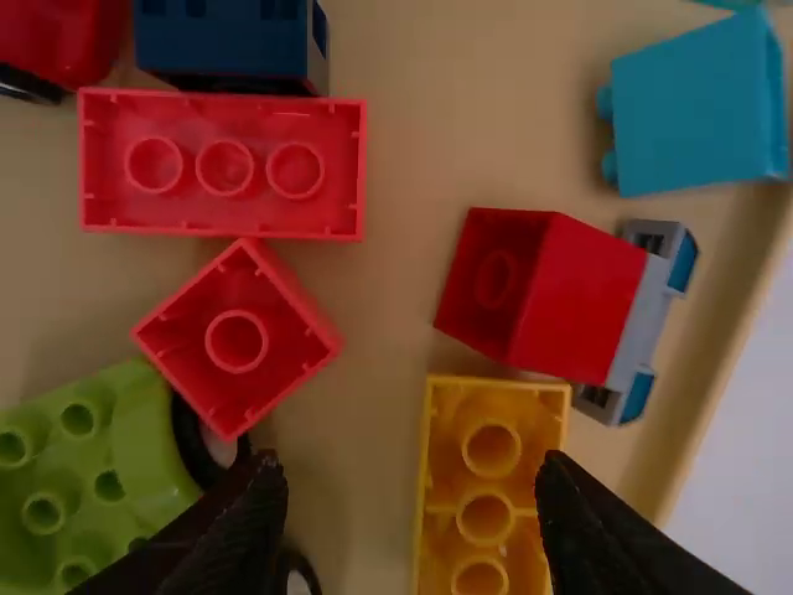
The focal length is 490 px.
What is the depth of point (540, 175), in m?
0.124
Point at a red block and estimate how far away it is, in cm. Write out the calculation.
Position in the image: (180, 164)
Endpoints: (218, 235), (224, 94)
Span in pixels = sqrt((224 - 218)^2 + (235 - 94)^2) = 141 px
True span: about 3.1 cm
Depth = focal length * true span / span in pixels = 490 * 3.1 / 141 = 10.8 cm
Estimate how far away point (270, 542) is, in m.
0.086
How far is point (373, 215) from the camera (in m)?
0.124
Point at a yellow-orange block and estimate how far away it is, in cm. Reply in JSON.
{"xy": [488, 433], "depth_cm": 11.1}
